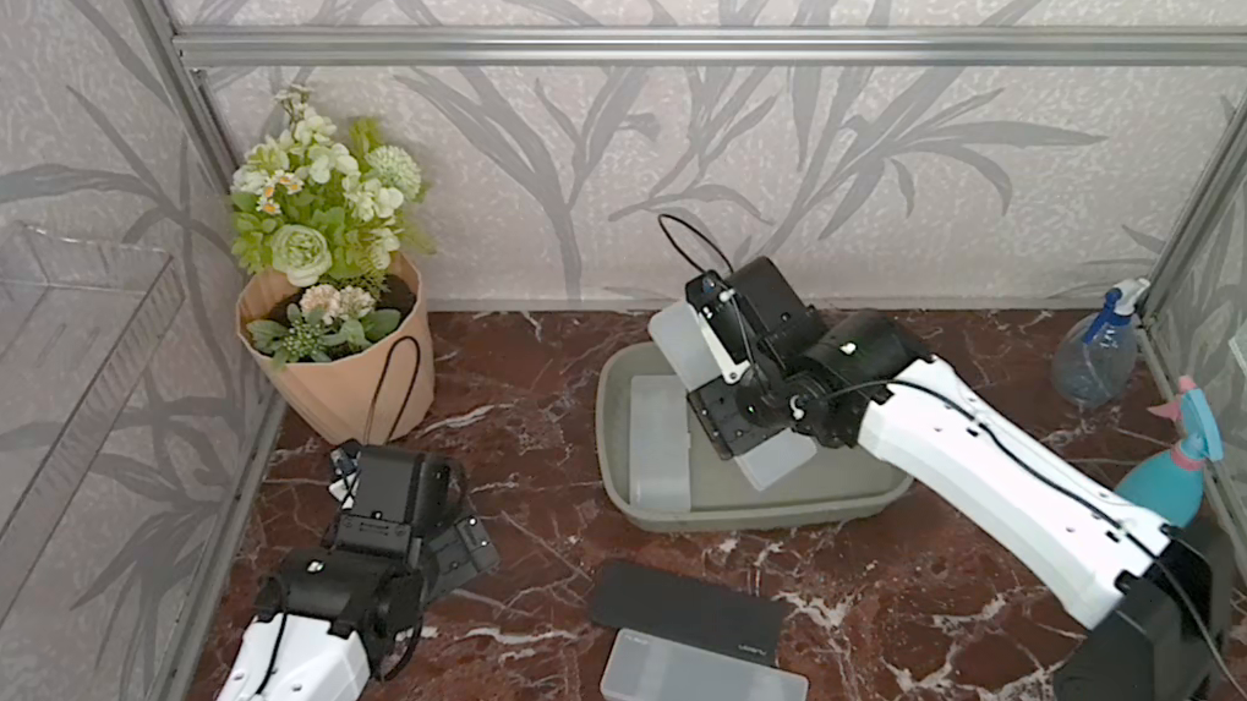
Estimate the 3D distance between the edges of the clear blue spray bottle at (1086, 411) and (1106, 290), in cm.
17.9
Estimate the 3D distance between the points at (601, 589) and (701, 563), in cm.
11.2
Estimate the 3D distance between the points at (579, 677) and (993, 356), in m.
0.669
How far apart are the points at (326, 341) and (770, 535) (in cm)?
52.6
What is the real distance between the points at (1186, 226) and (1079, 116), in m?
0.228
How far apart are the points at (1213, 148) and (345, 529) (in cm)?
106.6
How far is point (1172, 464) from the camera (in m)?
0.920
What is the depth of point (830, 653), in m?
0.919
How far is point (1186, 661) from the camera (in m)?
0.524
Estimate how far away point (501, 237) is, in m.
1.193
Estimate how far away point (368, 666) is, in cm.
55.1
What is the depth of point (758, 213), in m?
1.171
